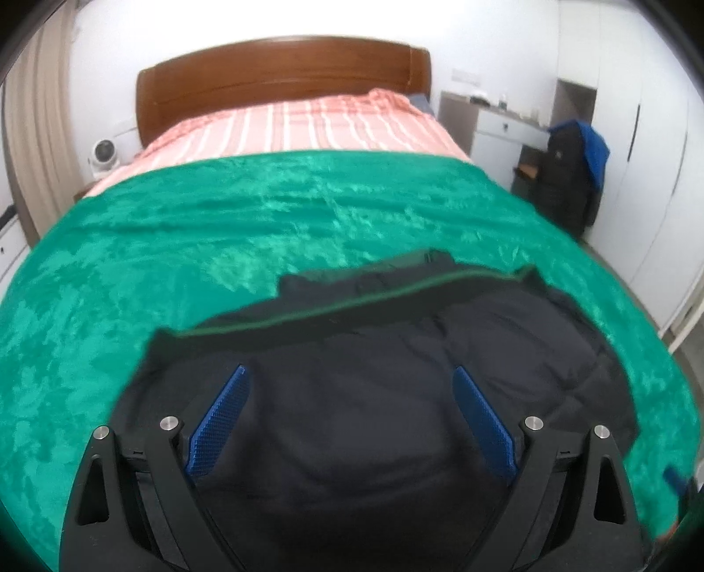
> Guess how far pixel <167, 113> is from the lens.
Roughly 1.043 m from the viewpoint.
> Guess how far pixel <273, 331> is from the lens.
Roughly 0.185 m from the viewpoint.
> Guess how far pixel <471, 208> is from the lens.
Roughly 0.538 m from the viewpoint.
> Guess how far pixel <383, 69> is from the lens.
Roughly 1.149 m from the viewpoint.
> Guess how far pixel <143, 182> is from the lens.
Roughly 0.605 m from the viewpoint.
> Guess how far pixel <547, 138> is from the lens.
Roughly 1.175 m from the viewpoint.
